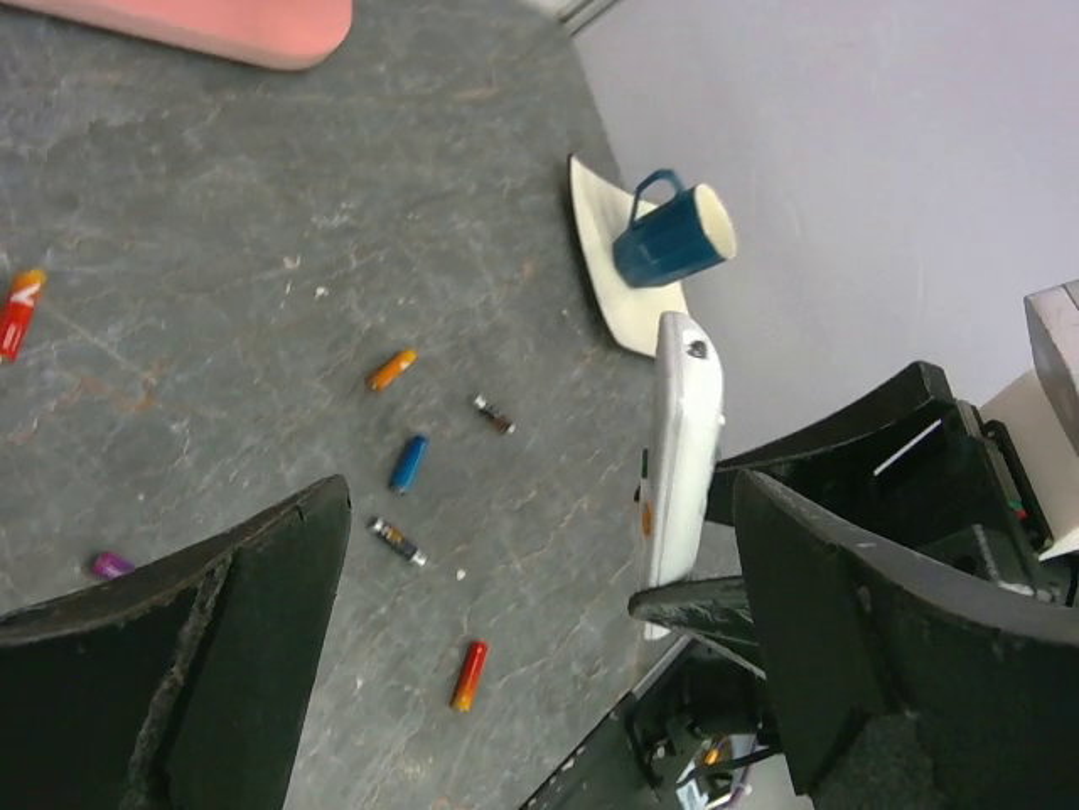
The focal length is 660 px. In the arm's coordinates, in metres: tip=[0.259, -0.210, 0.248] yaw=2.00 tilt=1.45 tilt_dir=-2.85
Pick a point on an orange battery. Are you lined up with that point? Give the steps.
Orange battery: at (27, 286)
Spot straight below the gripper: (138, 634)
Offset right in the image ≈ -0.089 m
Offset up in the image ≈ 0.130 m
Image right, in the arm's axes = (cos(yaw), sin(yaw)) = (cos(2.00), sin(2.00)) = (-0.416, 0.909)
Image up, in the arm's axes = (-sin(yaw), cos(yaw)) = (-0.909, -0.416)
Move = offset right · image right + offset up · image up = -0.089 · (-0.416, 0.909) + 0.130 · (-0.909, -0.416) = (-0.081, -0.135) m
New position = tip + move = (0.259, -0.210) + (-0.081, -0.135) = (0.178, -0.345) m
Distance to move = √((-0.081)² + (-0.135)²) = 0.157 m
Lined up (within 0.02 m)? 0.157 ≥ 0.02, so no
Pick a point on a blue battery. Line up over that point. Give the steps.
Blue battery: at (402, 480)
Spot straight below the gripper: (138, 634)
Offset right in the image ≈ 0.120 m
Offset up in the image ≈ 0.109 m
Image right, in the arm's axes = (cos(yaw), sin(yaw)) = (cos(2.00), sin(2.00)) = (-0.416, 0.909)
Image up, in the arm's axes = (-sin(yaw), cos(yaw)) = (-0.909, -0.416)
Move = offset right · image right + offset up · image up = 0.120 · (-0.416, 0.909) + 0.109 · (-0.909, -0.416) = (-0.149, 0.064) m
New position = tip + move = (0.259, -0.210) + (-0.149, 0.064) = (0.110, -0.146) m
Distance to move = √((-0.149)² + 0.064²) = 0.162 m
Lined up already (within 0.02 m)? 0.162 ≥ 0.02, so no
